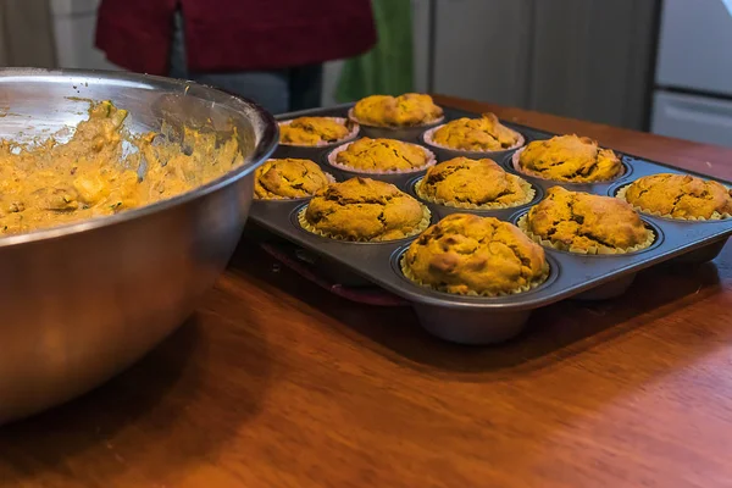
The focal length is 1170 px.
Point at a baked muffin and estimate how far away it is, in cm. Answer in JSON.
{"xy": [475, 258], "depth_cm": 54.3}
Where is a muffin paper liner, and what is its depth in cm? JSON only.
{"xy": [471, 292], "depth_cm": 54.0}
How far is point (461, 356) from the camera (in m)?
0.540
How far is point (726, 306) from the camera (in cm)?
57.8
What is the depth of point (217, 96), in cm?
56.1
